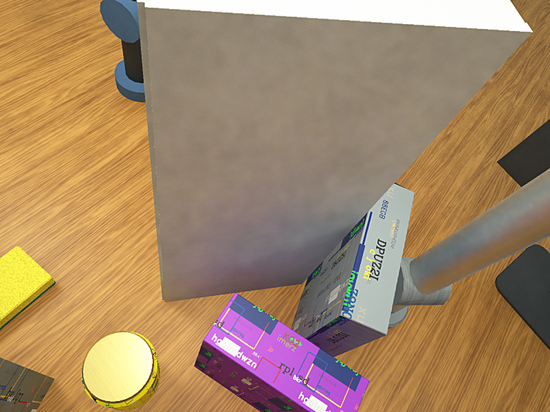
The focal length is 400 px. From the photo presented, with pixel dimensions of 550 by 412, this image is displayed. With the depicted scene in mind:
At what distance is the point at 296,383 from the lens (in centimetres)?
41.3

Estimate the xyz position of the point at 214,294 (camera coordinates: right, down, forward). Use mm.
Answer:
(-97, 141, 645)

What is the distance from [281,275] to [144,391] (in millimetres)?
251

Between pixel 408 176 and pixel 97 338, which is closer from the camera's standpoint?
pixel 97 338

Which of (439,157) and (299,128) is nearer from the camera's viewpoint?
(299,128)

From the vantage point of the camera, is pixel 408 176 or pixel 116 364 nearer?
pixel 116 364

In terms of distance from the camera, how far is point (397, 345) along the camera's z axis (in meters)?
0.682

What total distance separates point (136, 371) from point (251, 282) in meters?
0.220

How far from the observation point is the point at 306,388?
0.413m

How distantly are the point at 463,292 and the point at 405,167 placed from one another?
0.486m

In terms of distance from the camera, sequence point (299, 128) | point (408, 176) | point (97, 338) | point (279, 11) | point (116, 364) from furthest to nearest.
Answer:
1. point (408, 176)
2. point (97, 338)
3. point (116, 364)
4. point (299, 128)
5. point (279, 11)

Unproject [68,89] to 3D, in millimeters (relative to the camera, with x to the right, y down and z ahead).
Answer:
(-399, -225, 778)

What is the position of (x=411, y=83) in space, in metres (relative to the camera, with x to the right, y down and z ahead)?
(0.092, -0.082, 0.271)

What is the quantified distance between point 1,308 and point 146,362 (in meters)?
0.251

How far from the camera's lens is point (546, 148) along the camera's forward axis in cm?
66.4

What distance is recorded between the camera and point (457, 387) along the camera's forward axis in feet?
2.197

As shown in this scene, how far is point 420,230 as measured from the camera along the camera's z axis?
2.637ft

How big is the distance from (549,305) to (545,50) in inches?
33.41

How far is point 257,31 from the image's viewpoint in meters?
0.209

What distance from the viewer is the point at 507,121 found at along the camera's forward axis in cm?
102.2

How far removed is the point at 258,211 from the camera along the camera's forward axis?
40.3 centimetres

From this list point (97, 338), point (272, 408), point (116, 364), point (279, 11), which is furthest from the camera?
point (97, 338)

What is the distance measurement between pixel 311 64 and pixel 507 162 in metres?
0.632
